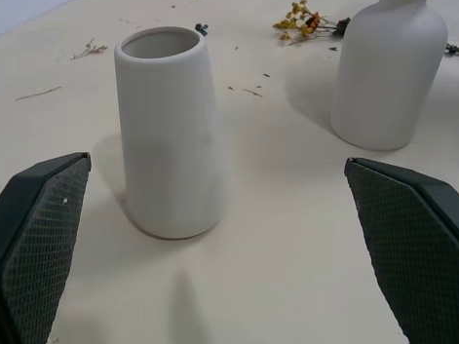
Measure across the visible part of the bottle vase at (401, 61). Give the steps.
True size ≈ 7.1 cm
Opposite edges: (343, 44), (435, 72)
Size in the image = √((435 − 343)² + (72 − 44)²) = 96 px
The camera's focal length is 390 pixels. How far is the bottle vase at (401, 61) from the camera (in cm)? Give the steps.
Distance = focal length × true size ÷ size in the image = 390 × 7.1 ÷ 96 = 28.8 cm
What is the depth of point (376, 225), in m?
0.089
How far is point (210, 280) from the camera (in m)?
0.237
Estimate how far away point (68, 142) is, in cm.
36.9
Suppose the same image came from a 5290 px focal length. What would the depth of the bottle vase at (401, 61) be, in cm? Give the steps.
Distance = focal length × true size ÷ size in the image = 5290 × 7.1 ÷ 96 = 391.2 cm
